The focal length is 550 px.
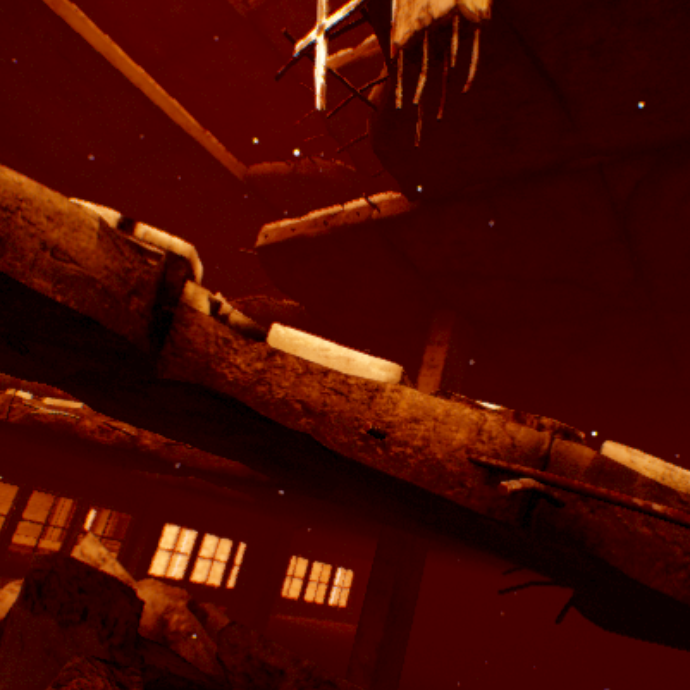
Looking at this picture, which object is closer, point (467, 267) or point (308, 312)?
point (467, 267)

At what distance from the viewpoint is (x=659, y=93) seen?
12.7ft

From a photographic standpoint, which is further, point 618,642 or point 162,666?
point 618,642

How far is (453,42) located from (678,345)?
20.8ft

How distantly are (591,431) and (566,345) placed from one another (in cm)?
373

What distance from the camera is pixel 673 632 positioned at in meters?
2.96

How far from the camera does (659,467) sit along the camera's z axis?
1.75m

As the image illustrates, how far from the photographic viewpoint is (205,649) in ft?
13.9

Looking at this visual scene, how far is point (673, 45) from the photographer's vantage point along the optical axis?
3.41 meters

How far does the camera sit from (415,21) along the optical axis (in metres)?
2.42

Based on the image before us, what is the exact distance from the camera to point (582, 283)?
631cm

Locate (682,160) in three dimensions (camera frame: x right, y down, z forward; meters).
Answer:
(2.77, -1.48, 4.57)

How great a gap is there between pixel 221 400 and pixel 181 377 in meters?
0.24

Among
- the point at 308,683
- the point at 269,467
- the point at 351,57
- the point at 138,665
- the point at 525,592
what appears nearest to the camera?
the point at 308,683

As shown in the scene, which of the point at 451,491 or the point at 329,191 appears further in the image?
the point at 329,191

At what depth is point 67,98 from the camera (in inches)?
432

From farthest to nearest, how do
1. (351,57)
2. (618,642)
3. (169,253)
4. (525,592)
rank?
(525,592)
(618,642)
(351,57)
(169,253)

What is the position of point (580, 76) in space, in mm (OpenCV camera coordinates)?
(1582, -1758, 3828)

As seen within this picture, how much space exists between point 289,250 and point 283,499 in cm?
346

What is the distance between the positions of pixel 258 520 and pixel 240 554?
53279 millimetres

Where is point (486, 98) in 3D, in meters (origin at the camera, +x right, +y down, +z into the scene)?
(1.03, -1.73, 4.14)

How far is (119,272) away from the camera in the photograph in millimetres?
1662

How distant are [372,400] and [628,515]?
3.09 feet
